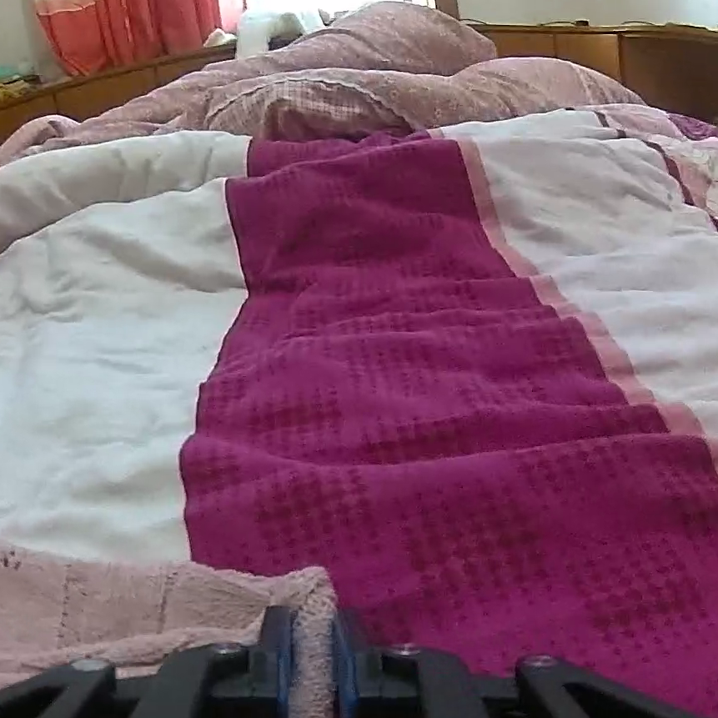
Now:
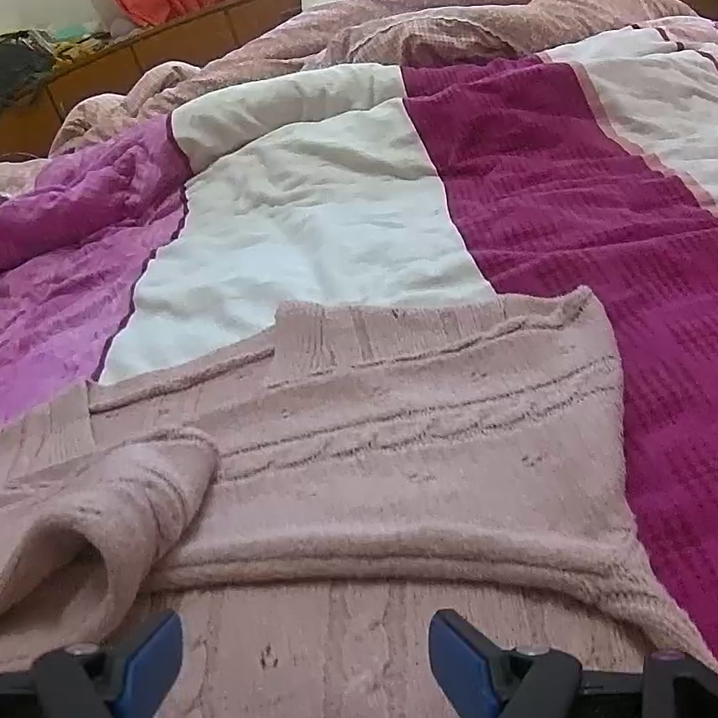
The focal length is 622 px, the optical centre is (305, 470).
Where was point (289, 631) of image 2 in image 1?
out of view
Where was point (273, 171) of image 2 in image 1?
[53, 266]
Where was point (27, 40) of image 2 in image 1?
out of view
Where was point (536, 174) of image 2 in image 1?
[362, 300]
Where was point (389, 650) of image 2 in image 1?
out of view
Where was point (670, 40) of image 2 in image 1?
[609, 126]
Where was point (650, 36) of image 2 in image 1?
[584, 119]
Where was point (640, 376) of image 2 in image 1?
out of view
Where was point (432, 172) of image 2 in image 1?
[237, 282]
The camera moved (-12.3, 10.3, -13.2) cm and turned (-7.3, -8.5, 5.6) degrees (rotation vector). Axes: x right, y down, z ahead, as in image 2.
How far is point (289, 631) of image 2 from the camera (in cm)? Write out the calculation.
Same point in image 1: out of view, so can't triangulate
Estimated depth ≈ 21.6 cm
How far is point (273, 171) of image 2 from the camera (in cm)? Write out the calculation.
Same point in image 1: (53, 266)
Lens distortion: too large to triangulate
Estimated depth ≈ 59.4 cm
